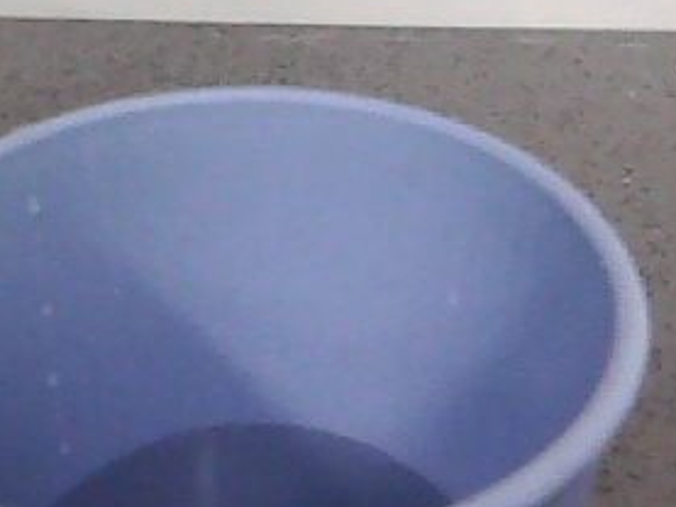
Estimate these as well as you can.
Operator: What's the range from the camera to the point at (x=101, y=413)?
Robot: Looks like 15.9 cm.
Operator: How far is the point at (x=142, y=118) from where the picture was taken?
Robot: That's 15.9 cm.
Operator: quick q: the point at (x=176, y=79) farther from cam than the point at (x=91, y=405)? Write 1 for yes and 0 for no.
Robot: 1
